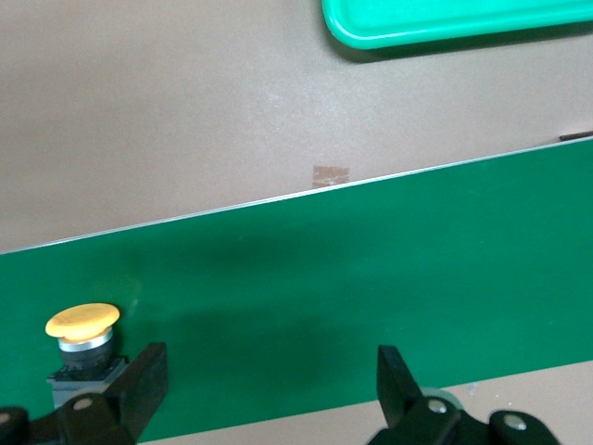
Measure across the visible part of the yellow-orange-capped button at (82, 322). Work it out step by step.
Physical span ≈ 2.3 cm
Endpoints: (79, 306), (86, 340)
Apparent span = √((86 − 79)² + (340 − 306)²) = 35 px
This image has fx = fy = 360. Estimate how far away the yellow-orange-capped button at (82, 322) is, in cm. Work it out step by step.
Depth = focal length × physical span ÷ apparent span = 360 × 2.3 ÷ 35 = 23.7 cm
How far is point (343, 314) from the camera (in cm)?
23.6
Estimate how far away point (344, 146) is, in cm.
29.0
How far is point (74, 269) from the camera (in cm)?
22.8
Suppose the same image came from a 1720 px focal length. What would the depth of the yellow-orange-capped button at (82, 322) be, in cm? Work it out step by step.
Depth = focal length × physical span ÷ apparent span = 1720 × 2.3 ÷ 35 = 113.0 cm
